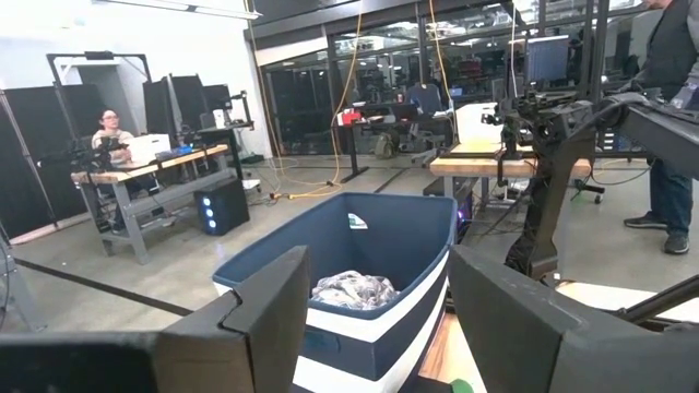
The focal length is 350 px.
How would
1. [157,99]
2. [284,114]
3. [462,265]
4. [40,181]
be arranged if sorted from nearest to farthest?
[462,265], [157,99], [40,181], [284,114]

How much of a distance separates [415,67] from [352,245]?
488.7 centimetres

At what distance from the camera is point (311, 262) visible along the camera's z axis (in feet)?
2.367

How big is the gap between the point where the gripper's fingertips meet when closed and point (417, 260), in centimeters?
66.5

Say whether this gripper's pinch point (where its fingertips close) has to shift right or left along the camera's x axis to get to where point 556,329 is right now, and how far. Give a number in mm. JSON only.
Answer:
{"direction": "right", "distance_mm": 25}

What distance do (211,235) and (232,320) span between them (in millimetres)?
4224

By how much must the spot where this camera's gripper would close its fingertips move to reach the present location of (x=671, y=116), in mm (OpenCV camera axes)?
(378, -121, 315)

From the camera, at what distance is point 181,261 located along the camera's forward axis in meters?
3.381

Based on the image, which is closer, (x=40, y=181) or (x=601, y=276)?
(x=601, y=276)

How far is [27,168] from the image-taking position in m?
4.034

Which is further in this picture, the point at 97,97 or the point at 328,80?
the point at 328,80

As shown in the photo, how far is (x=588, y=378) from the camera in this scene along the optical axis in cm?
5.2

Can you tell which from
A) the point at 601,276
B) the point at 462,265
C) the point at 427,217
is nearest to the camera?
the point at 462,265

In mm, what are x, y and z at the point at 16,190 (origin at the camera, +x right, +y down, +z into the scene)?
(-3807, -109, 3972)

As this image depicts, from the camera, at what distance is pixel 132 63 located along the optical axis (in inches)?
155.96

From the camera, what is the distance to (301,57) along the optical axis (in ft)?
18.333

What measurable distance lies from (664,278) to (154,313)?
3.463 meters

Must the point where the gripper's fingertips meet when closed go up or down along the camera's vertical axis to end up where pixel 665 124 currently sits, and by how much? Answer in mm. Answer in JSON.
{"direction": "up", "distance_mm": 106}

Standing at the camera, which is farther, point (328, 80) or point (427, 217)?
point (328, 80)

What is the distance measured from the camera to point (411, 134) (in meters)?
5.208

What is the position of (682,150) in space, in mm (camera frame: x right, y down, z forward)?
(365, -55, 387)

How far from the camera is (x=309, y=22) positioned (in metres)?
5.344

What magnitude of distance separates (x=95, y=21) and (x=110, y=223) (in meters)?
2.460

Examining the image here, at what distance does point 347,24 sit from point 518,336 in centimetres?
583.2

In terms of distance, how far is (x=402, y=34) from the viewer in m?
5.106

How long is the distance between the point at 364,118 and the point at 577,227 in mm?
3160

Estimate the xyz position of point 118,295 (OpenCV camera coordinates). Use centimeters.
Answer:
(-192.9, 78.7, 289.1)
